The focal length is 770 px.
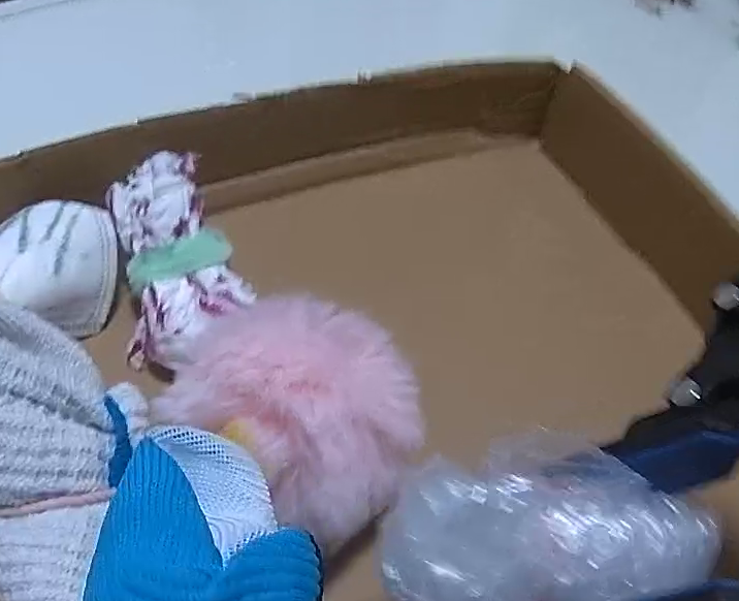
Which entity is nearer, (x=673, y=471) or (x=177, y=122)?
(x=673, y=471)

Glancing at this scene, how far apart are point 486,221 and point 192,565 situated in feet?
0.731

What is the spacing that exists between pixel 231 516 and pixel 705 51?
0.520m

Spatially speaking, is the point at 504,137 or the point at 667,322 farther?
the point at 504,137

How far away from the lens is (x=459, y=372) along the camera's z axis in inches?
10.23

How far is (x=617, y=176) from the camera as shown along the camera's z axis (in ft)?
1.069

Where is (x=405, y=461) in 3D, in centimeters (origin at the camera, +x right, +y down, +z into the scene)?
(1.0, 4.1, 19.5)

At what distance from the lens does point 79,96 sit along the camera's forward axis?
0.331m

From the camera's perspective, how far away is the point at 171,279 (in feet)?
0.748

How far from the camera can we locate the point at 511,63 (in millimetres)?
323

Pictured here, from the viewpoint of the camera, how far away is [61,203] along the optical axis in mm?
230

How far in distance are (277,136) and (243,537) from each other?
0.187 meters

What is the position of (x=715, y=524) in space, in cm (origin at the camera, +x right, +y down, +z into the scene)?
(8.1, 4.5, 15.9)

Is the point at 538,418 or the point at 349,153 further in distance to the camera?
the point at 349,153

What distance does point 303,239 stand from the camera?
11.24 inches

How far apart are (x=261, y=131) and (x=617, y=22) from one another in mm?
335

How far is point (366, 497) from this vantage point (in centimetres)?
18.5

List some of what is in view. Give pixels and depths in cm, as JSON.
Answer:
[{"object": "grey-white sock roll", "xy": [27, 442], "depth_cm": 16.3}, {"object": "striped white roll", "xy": [37, 266], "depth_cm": 21.4}, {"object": "pink fluffy ball", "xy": [295, 411], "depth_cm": 17.6}, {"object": "rolled blue sock", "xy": [192, 587], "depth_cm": 11.6}, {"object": "patterned roll", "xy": [182, 256], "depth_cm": 22.9}]
